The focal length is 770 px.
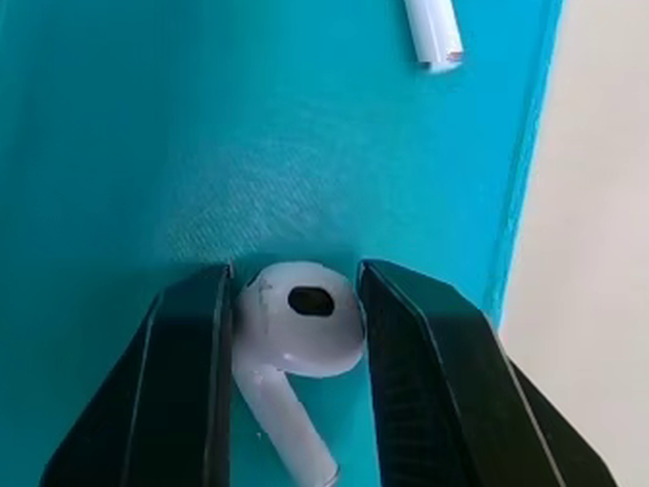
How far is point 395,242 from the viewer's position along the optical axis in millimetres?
118

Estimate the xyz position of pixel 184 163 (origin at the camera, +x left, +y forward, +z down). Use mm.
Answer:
(19, 104, -11)

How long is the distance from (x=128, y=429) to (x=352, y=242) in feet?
0.186

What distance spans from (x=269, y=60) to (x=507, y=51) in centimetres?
4.0

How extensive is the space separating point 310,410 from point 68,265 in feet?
0.134

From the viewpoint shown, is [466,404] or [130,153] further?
[130,153]

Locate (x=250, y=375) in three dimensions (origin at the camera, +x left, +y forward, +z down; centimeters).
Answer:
(0.9, 9.8, 1.7)

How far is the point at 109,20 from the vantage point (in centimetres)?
9.7

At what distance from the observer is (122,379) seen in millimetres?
69

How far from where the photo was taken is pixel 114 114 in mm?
99

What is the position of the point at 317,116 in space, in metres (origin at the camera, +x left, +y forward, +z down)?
(0.001, 0.111, -0.019)

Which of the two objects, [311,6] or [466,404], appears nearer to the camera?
[466,404]

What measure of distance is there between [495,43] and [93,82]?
0.206ft

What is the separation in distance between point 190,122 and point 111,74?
0.041 feet

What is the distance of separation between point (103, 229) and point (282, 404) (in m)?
0.034

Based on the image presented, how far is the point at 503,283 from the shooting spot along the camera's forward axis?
0.428ft

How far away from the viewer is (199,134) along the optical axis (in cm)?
10.5

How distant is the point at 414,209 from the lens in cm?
11.9

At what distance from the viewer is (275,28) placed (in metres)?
0.108

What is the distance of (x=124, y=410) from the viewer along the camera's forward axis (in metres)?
0.066
